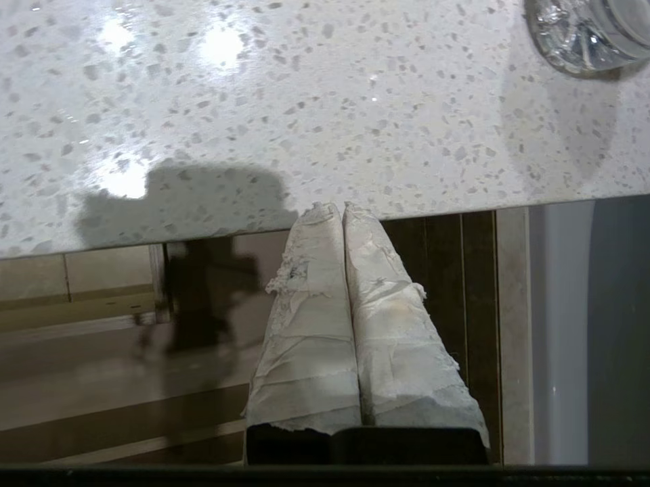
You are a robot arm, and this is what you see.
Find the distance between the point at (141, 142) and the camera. 5.6 inches.
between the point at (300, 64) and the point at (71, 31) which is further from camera The point at (300, 64).
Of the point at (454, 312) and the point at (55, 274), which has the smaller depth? The point at (454, 312).
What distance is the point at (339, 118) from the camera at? 6.7 inches.
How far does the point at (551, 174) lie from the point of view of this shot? 8.2 inches.
